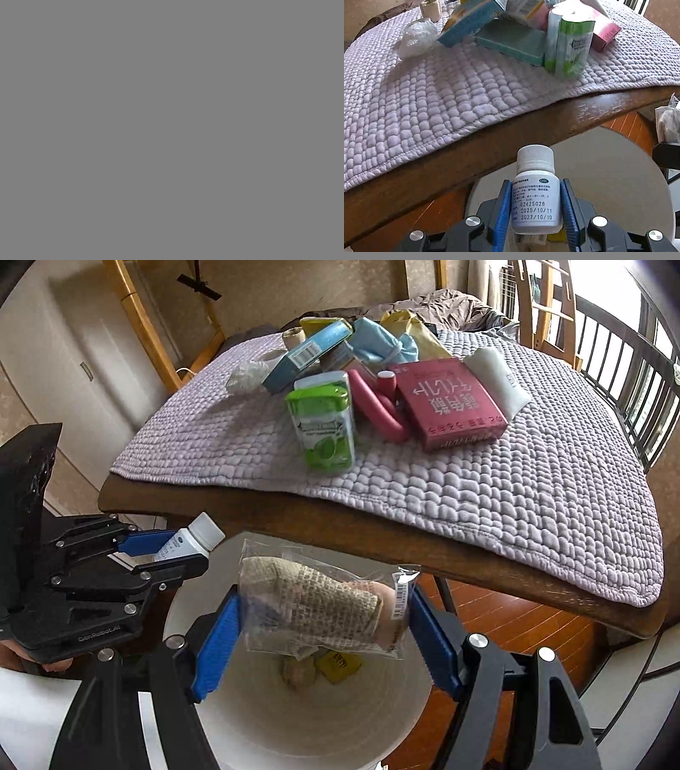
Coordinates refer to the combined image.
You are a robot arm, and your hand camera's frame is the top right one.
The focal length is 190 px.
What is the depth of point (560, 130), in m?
0.150
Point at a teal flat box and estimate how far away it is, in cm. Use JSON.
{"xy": [510, 44], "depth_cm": 17.3}
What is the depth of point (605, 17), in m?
0.226
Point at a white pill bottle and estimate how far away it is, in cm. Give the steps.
Location: (535, 193)
Endpoints: (512, 189), (559, 189)
Apparent size = 559 − 512 = 47 px
Real size ≈ 2.7 cm
Depth = focal length × real size ÷ apparent size = 190 × 2.7 ÷ 47 = 10.9 cm
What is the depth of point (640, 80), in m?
0.191
